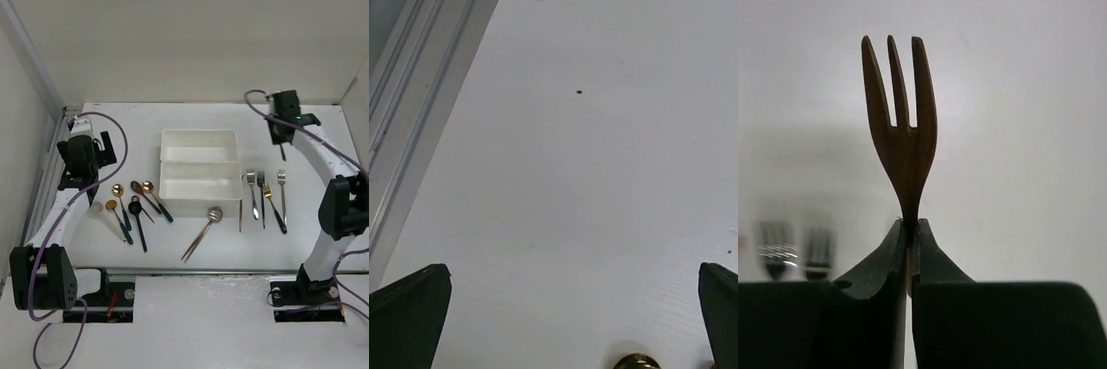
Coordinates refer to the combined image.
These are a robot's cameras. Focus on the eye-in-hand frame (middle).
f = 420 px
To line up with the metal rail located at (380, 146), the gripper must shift left.
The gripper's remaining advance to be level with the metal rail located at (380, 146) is 20.2 centimetres.
